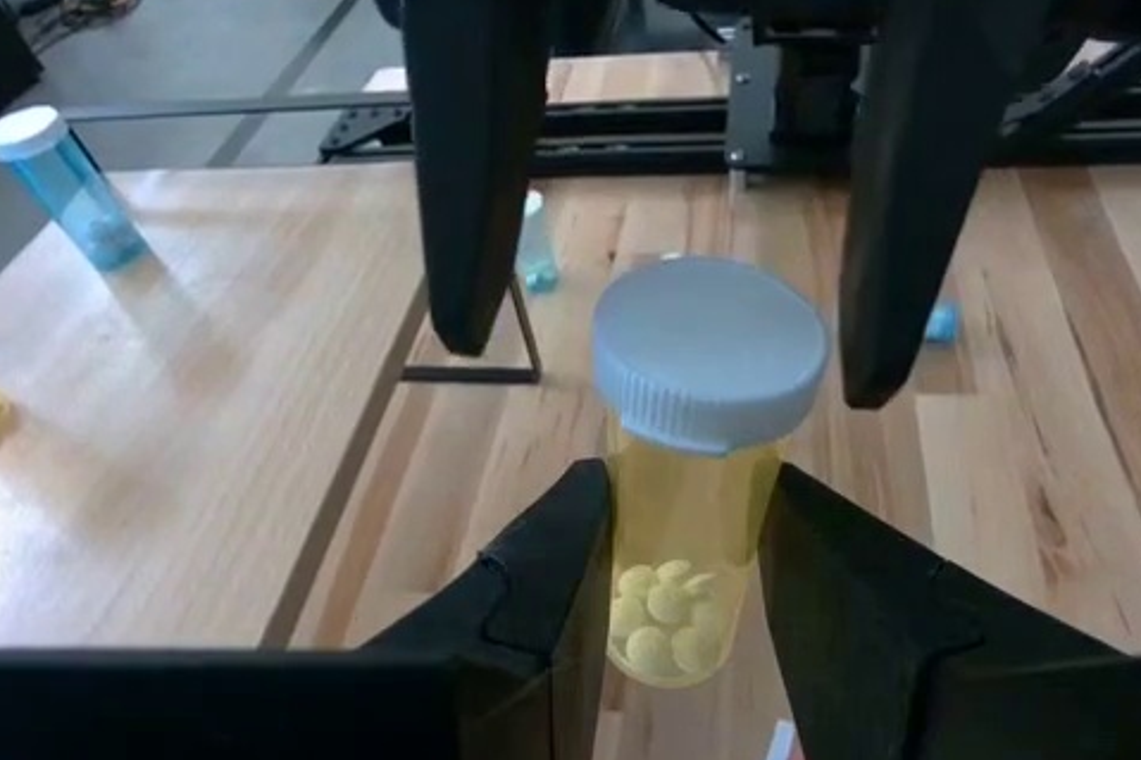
Since the yellow medicine bottle at (x=708, y=334) won't move, the blue bottle at (x=32, y=144) must go to the right in the image to meet it.
Pushing the yellow medicine bottle at (x=708, y=334) to the blue bottle at (x=32, y=144) moves it, in depth from the camera, farther
Along the image's vertical axis, the yellow medicine bottle at (x=708, y=334) is displaced from the blue bottle at (x=32, y=144) in this direction: down.
